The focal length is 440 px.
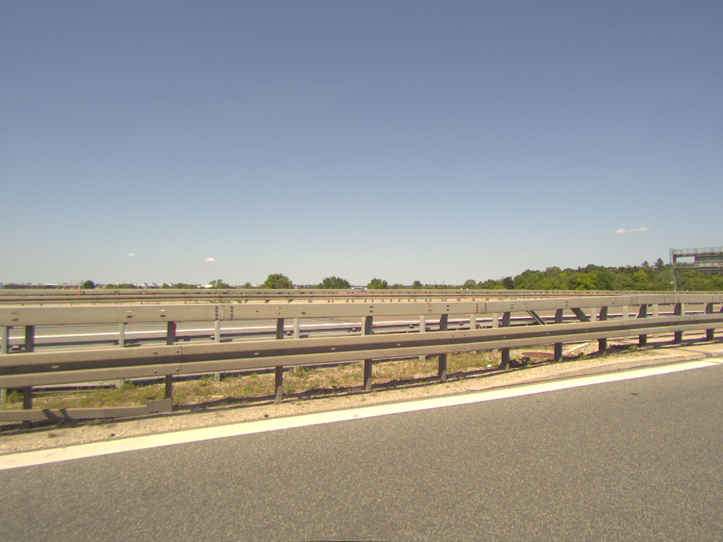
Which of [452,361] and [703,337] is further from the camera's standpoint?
[703,337]

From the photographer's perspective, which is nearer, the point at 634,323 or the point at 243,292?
the point at 634,323

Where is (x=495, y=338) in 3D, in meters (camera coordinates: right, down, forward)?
(2.07, 1.01, 6.94)

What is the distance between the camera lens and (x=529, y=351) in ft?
30.5

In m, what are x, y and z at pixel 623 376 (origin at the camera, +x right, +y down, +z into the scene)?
(3.99, 1.55, 6.92)

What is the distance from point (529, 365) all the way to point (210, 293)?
18151 mm

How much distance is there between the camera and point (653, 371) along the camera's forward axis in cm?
720

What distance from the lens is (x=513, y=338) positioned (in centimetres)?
712

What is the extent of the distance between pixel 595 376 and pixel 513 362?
1.36m

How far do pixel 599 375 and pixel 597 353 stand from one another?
148 centimetres

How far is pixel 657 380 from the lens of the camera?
6.58 meters

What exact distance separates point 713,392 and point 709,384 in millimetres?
437

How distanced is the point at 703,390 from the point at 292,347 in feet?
18.1

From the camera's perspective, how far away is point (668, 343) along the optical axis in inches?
373

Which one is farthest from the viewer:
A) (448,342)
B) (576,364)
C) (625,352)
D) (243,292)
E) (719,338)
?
(243,292)

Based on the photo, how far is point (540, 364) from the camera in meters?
7.42

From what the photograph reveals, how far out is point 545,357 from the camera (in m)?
8.49

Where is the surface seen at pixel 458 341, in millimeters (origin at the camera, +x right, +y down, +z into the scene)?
(1428, 999, 6583)

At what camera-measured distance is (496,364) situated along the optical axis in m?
7.89

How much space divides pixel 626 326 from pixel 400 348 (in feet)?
16.9

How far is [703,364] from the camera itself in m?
7.91

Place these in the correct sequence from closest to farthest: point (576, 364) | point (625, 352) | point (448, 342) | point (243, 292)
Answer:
point (448, 342) < point (576, 364) < point (625, 352) < point (243, 292)

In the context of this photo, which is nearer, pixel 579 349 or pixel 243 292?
pixel 579 349
